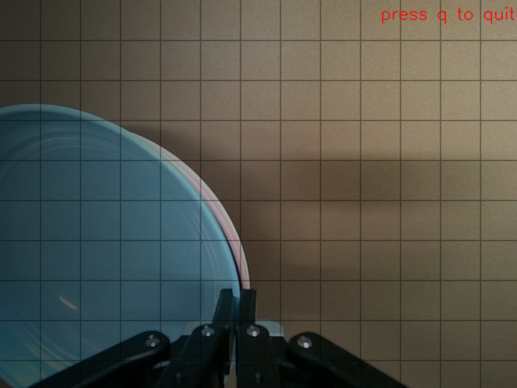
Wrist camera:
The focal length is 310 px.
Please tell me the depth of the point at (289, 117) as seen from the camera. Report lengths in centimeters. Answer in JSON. {"estimate_cm": 18.4}
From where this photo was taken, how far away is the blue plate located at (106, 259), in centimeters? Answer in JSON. {"estimate_cm": 18.2}
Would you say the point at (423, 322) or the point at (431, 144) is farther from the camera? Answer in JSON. {"estimate": "point at (423, 322)"}
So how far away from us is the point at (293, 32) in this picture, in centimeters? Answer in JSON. {"estimate_cm": 17.2}
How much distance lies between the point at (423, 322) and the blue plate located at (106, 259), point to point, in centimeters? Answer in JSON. {"estimate_cm": 20.5}
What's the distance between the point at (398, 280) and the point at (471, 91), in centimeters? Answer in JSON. {"estimate_cm": 11.9}
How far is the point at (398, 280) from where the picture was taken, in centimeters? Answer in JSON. {"estimate_cm": 20.0}
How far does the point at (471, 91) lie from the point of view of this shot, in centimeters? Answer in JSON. {"estimate_cm": 16.9}
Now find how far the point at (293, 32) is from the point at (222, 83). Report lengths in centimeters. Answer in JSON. {"estimate_cm": 4.9}
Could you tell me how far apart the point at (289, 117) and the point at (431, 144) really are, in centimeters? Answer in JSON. {"estimate_cm": 8.3}
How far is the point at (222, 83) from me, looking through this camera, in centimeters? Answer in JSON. {"estimate_cm": 18.3}
